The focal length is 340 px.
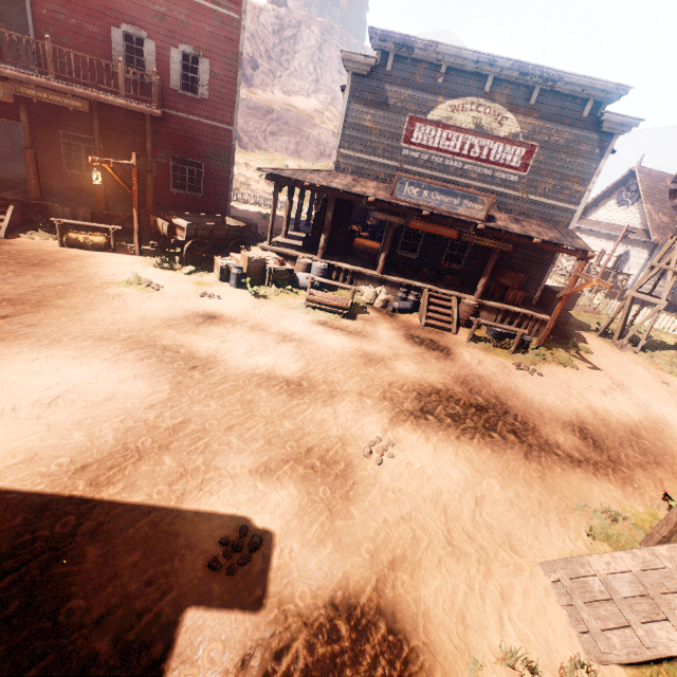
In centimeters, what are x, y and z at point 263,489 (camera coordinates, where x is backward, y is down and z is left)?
(-482, 214, 106)

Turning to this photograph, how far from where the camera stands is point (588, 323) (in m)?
18.8

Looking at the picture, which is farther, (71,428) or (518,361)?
(518,361)

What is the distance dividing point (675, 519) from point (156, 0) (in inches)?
831

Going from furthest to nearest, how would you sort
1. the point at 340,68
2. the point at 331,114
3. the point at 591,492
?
the point at 340,68 > the point at 331,114 > the point at 591,492

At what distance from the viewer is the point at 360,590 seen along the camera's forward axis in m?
3.91

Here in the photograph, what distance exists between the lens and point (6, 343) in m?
6.43

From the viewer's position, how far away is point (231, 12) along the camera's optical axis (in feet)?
45.3

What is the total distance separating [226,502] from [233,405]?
2049mm

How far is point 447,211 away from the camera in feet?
39.9

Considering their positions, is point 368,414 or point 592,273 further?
point 592,273

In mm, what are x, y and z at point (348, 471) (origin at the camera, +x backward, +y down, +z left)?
(-5457, 2140, -162)

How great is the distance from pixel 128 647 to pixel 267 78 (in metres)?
73.9

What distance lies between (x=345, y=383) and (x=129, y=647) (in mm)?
5441

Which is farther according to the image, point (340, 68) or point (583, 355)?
point (340, 68)

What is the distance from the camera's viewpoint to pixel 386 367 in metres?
8.91

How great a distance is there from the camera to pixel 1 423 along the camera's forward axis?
4836 millimetres

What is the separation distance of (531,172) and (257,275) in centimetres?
1119

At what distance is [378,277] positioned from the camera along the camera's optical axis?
13.6 metres

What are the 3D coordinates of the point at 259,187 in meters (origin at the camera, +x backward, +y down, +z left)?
(-34.66, -15.43, 8.07)

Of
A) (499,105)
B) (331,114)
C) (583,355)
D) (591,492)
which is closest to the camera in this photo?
(591,492)

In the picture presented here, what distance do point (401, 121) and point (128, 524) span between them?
48.1ft

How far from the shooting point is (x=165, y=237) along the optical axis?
38.2 feet
